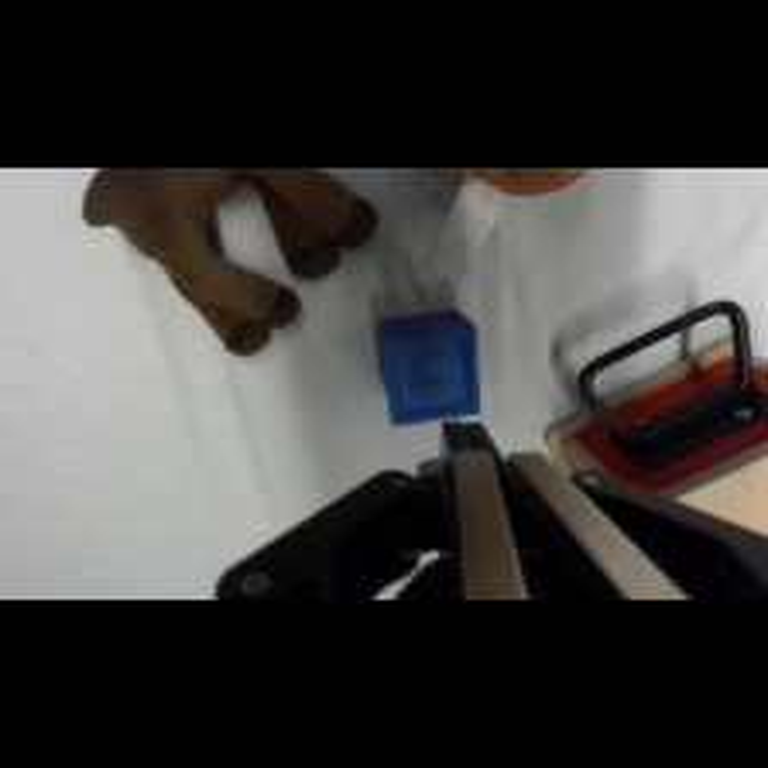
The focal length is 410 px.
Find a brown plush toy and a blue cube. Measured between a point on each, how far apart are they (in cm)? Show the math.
Brown plush toy: at (186, 238), depth: about 22.0 cm
Blue cube: at (426, 368), depth: about 24.8 cm
Difference in the image plane: about 14.7 cm
Depth difference = 24.8 - 22.0 = 2.8 cm
Distance = sqrt(difference in the image plane^2 + depth difference^2) = sqrt(14.7^2 + 2.8^2) = 15.0 cm
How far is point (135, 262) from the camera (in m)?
0.264
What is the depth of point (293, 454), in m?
0.315
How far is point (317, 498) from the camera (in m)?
0.330
